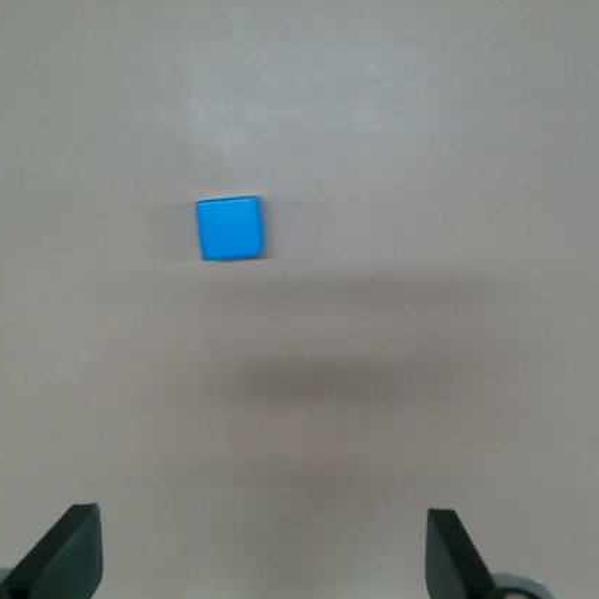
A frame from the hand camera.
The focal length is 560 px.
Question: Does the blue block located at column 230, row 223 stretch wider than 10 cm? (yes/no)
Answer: no

